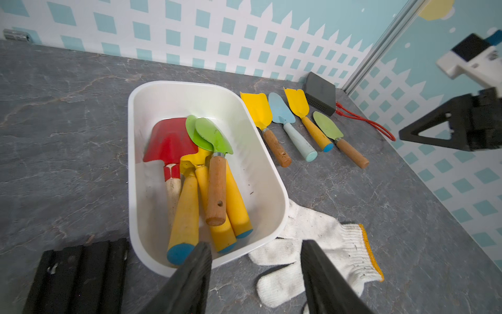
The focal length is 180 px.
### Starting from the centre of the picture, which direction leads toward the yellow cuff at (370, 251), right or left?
right

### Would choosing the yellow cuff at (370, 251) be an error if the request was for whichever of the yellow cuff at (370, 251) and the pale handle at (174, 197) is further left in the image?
yes

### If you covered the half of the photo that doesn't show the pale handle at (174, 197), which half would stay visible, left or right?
left

